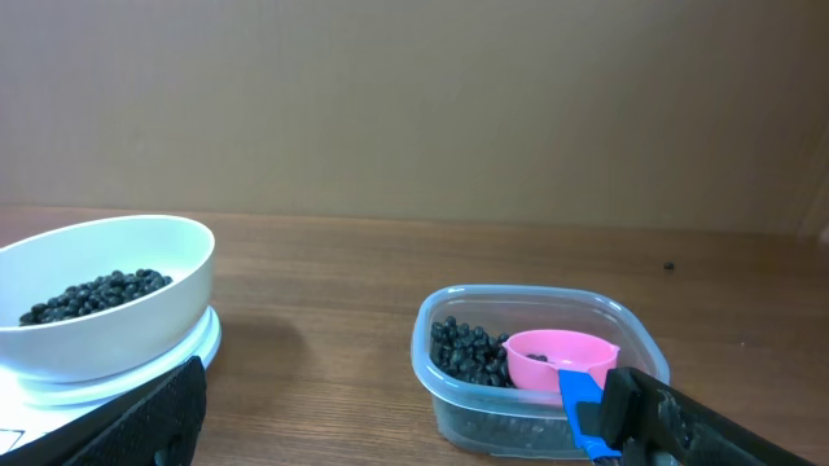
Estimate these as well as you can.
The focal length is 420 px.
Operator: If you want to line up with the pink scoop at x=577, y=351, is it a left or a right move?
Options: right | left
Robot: right
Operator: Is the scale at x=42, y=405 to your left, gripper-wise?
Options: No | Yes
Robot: Yes
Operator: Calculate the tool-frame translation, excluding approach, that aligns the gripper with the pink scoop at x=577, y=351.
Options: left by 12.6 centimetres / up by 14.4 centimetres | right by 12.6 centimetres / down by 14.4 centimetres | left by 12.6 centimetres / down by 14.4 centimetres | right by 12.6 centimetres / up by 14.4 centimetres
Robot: right by 12.6 centimetres / down by 14.4 centimetres
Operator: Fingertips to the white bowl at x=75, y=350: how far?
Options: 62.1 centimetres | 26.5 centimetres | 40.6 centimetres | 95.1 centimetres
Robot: 26.5 centimetres
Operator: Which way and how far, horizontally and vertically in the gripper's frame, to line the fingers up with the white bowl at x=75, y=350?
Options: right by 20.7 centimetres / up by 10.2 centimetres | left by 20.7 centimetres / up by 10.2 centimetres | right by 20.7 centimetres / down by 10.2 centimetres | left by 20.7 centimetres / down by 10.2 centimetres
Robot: left by 20.7 centimetres / down by 10.2 centimetres
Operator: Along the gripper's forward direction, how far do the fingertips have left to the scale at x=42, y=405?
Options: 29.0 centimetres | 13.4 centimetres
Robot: 13.4 centimetres
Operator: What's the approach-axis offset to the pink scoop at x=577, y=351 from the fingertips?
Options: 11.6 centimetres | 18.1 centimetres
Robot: 18.1 centimetres
